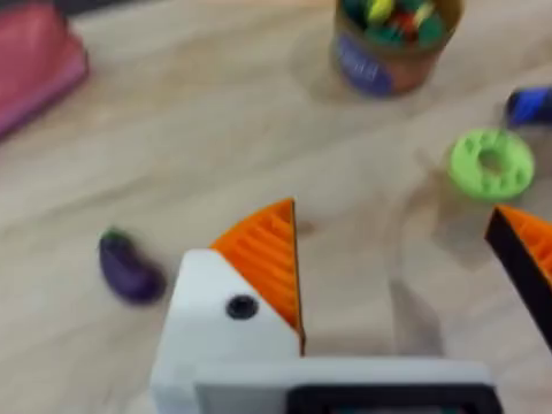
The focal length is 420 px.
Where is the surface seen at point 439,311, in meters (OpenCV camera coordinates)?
(0.167, 0.106, 0.418)

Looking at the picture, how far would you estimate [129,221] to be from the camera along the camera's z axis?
47.0 cm

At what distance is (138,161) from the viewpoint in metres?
0.503

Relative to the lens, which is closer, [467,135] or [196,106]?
[467,135]

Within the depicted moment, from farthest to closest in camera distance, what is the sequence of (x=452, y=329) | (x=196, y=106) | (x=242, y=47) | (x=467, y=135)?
1. (x=242, y=47)
2. (x=196, y=106)
3. (x=467, y=135)
4. (x=452, y=329)

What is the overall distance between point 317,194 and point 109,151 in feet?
0.834

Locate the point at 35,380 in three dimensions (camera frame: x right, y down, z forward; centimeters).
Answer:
(-22.7, 16.4, 40.5)

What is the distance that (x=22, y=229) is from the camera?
1.543 feet

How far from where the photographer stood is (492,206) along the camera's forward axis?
464 millimetres

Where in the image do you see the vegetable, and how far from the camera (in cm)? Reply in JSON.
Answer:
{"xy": [130, 268], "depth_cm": 40.9}

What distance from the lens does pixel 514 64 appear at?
55.2 cm

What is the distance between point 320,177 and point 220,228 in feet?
0.422

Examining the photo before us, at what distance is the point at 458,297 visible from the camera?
423mm

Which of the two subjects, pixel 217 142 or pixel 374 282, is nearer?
pixel 374 282

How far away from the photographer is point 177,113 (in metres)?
0.532

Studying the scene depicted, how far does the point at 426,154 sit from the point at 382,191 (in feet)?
0.248

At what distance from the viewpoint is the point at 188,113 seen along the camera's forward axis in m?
0.532

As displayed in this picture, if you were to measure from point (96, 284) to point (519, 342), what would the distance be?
0.432m
